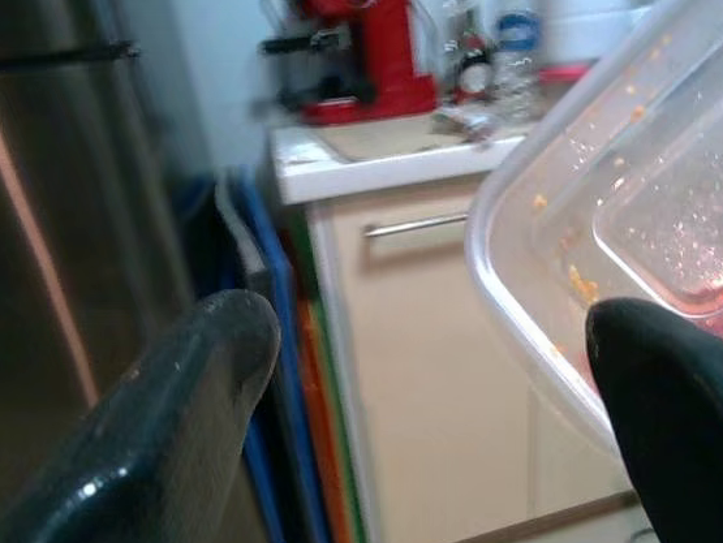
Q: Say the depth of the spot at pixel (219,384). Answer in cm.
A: The depth is 7.7 centimeters.
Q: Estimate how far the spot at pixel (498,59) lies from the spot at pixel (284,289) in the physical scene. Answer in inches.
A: Roughly 17.1 inches.
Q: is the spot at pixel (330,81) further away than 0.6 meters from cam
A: Yes.
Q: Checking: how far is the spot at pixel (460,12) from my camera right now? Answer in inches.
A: Its depth is about 41.1 inches.
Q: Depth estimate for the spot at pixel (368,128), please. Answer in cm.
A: Its depth is about 85.2 centimeters.
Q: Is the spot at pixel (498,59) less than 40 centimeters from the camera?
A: No.
